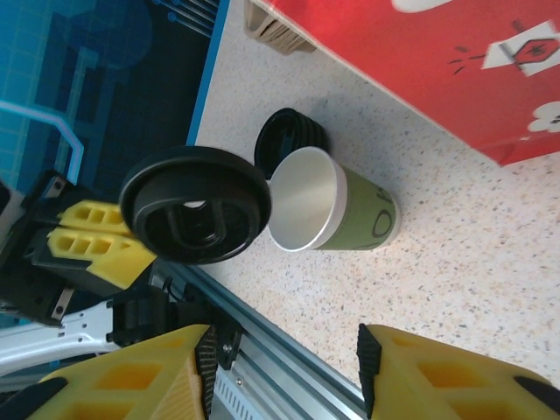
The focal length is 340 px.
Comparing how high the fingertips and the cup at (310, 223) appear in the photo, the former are lower.
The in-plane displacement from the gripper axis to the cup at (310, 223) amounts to 25 millimetres to the right and 81 millimetres down.
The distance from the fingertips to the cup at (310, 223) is 237 millimetres.
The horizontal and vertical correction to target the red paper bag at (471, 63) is 86 millimetres to the right and 65 millimetres up.
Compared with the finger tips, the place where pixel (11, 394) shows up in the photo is lower.
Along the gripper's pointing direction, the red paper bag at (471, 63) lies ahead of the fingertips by 104 millimetres.
